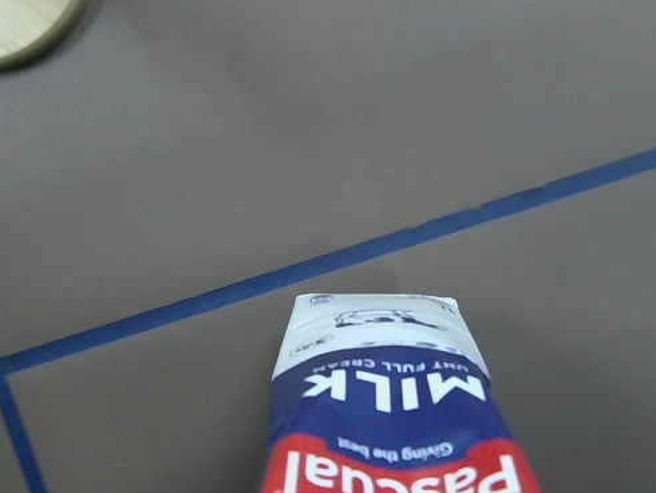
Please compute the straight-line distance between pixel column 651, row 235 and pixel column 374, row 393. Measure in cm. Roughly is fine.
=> 20 centimetres
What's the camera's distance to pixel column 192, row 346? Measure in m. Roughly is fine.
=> 0.33 metres
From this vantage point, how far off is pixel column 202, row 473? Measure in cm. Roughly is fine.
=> 33 centimetres
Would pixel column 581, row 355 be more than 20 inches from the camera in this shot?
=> no
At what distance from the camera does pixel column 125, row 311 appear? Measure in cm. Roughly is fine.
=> 33 centimetres
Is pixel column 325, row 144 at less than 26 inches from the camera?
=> yes
